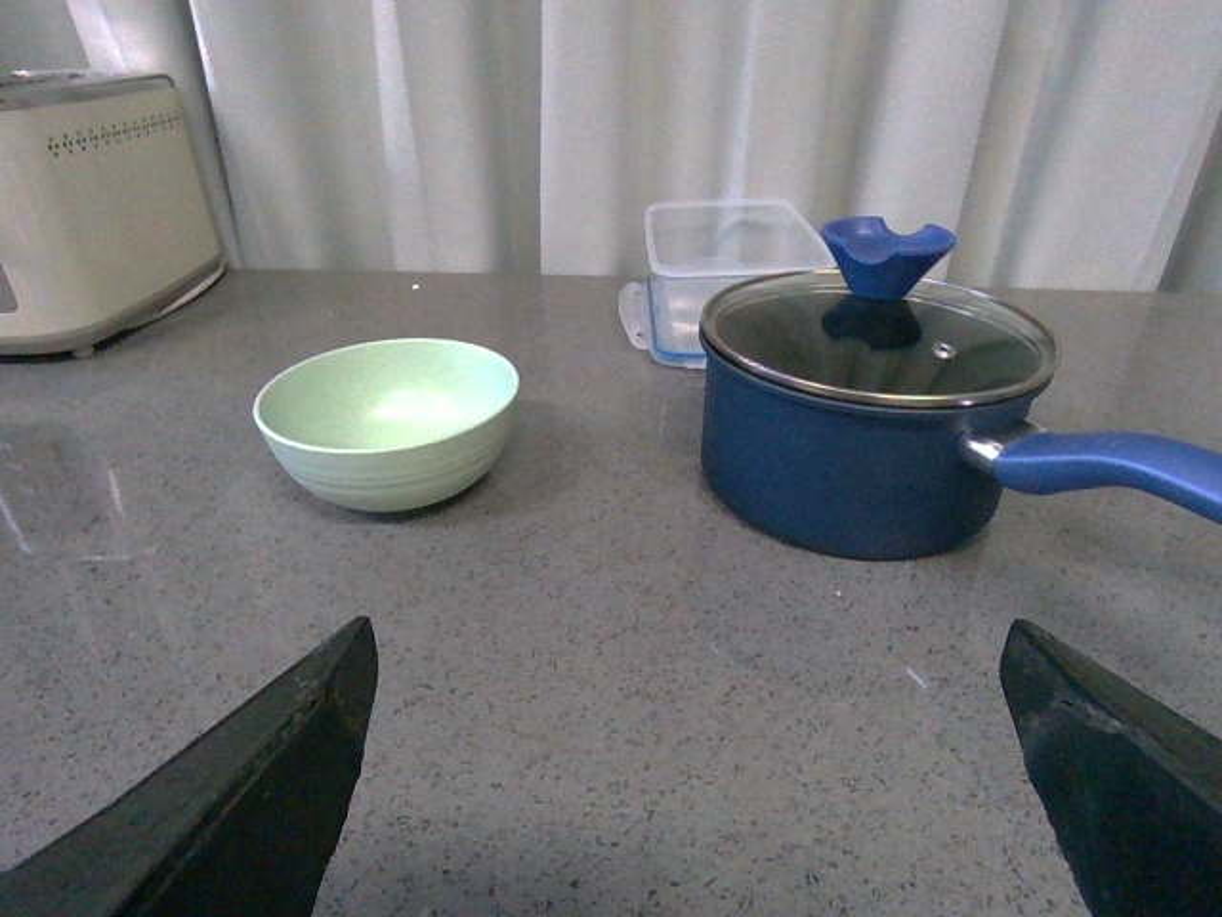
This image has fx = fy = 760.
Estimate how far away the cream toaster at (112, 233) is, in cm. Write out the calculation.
True size ≈ 19.6 cm
Edge pixels: (112, 75), (112, 335)
Size in pixels = 335 - 75 = 260 px
Distance from the camera = focal length × true size / size in pixels = 760 × 19.6 / 260 = 57.3 cm
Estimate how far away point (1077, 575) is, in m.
0.346
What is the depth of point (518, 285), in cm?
70.9
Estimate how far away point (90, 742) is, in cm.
26.6
